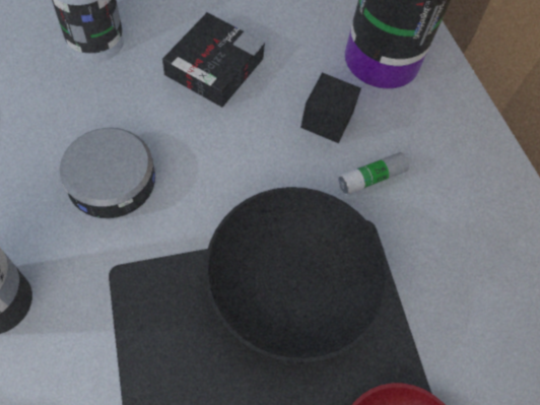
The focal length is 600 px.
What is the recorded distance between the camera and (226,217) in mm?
521

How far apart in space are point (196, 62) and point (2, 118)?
20.6cm

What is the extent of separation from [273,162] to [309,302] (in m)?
0.151

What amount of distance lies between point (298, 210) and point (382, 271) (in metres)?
0.095

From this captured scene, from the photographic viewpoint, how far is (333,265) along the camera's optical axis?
1.817 feet

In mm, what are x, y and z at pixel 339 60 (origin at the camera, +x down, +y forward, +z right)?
(-161, 675, 79)

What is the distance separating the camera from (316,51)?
679mm

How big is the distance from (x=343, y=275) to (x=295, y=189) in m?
0.090

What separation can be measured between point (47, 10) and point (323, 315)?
1.517 ft

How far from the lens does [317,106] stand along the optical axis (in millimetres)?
589

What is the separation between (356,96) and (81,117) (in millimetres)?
283

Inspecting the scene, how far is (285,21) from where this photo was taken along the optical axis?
69.6cm

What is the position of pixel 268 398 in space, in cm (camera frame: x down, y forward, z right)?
(16.3, 50.3, -0.1)

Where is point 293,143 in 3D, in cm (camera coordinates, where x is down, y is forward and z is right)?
(-6.1, 62.0, 2.5)

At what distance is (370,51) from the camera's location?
62.0 cm

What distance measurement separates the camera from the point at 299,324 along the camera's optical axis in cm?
52.8

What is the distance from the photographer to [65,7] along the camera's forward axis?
1.901 ft

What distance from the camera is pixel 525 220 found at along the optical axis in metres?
0.597
